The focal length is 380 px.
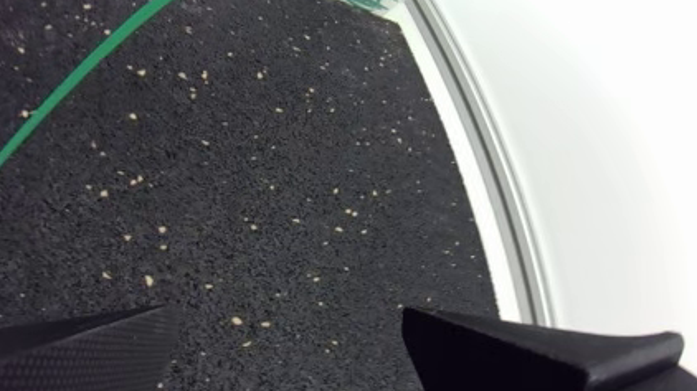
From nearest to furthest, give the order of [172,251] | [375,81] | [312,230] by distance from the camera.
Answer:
1. [172,251]
2. [312,230]
3. [375,81]

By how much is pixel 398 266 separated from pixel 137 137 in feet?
0.756

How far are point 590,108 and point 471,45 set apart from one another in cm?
22.3

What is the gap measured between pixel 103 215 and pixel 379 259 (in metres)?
0.211

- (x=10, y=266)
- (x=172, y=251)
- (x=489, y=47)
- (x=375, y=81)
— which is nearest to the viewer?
(x=10, y=266)

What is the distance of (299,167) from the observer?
0.290m

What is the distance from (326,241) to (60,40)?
0.256m

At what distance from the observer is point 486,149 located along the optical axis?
1.677ft

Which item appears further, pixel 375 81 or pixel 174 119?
pixel 375 81

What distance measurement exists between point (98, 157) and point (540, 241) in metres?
0.521

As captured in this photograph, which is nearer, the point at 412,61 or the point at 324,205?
the point at 324,205

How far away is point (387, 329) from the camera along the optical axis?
286 millimetres

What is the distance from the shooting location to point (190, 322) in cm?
19.6

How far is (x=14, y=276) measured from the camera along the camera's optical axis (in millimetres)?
139

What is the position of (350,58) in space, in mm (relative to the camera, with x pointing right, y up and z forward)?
(6, 150, 393)

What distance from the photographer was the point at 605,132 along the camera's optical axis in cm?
40.7

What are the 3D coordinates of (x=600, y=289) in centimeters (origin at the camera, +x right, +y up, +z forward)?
(34.2, -11.7, 40.9)

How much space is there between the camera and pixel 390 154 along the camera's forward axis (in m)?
0.368

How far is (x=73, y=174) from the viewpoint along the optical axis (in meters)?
0.180

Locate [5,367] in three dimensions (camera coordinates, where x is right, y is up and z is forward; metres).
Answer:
(-0.044, -0.022, 0.029)

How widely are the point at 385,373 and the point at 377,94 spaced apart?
27.7cm

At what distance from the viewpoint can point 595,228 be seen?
421 millimetres
